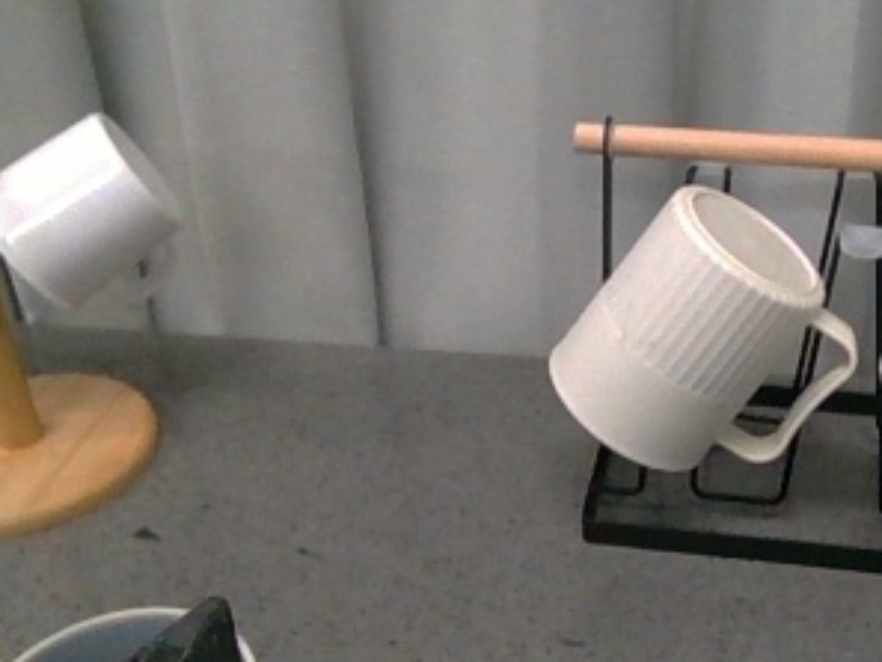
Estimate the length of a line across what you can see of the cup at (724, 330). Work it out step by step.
True span ≈ 11.3 cm
Edge pixels: (626, 457), (792, 244)
Span in pixels = sqrt((792 - 626)^2 + (457 - 244)^2) = 270 px
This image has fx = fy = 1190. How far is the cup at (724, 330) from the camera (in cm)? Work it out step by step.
Distance from the camera = focal length * true span / span in pixels = 1190 * 11.3 / 270 = 49.8 cm
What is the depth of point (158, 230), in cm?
54.6
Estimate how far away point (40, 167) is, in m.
0.52
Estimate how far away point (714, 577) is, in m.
0.52
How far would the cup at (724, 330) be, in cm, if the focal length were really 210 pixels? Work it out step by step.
Distance from the camera = focal length * true span / span in pixels = 210 * 11.3 / 270 = 8.8 cm
